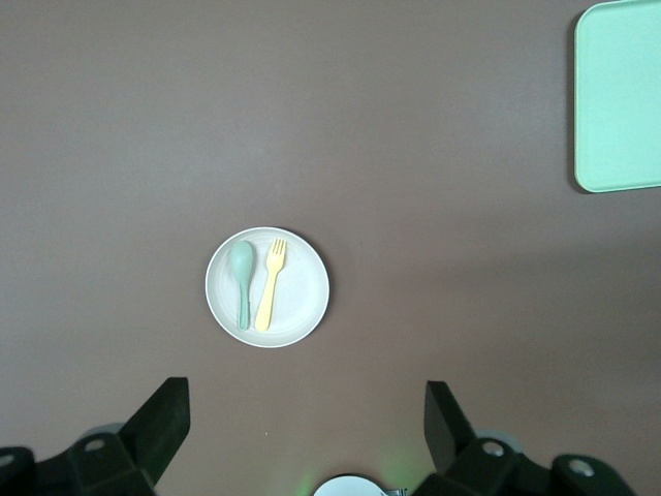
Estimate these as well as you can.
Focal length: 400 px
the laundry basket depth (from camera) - Not in frame
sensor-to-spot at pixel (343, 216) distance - 25.1 inches
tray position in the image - (620, 93)
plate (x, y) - (306, 287)
